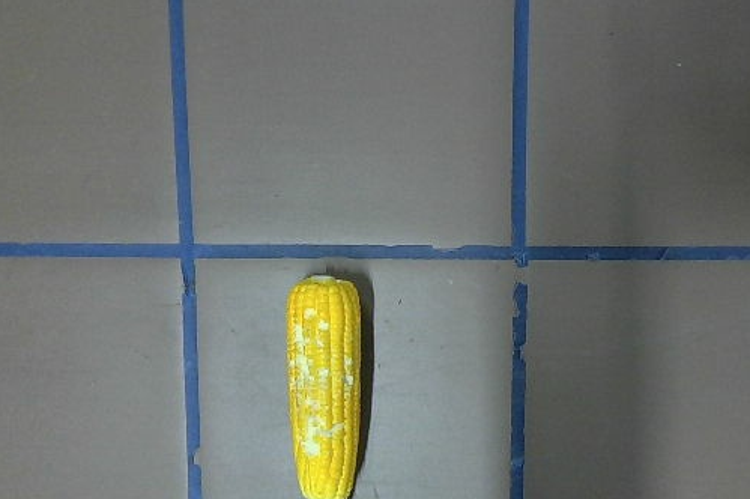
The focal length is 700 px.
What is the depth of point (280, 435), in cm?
51.2
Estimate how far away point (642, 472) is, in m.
0.511
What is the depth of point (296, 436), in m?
0.481
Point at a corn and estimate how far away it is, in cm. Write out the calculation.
Location: (323, 302)
Endpoints: (290, 405), (358, 405)
Apparent size = 358 − 290 = 68 px
Actual size ≈ 4.6 cm
Distance from the camera = focal length × actual size / apparent size = 700 × 4.6 / 68 = 47.4 cm
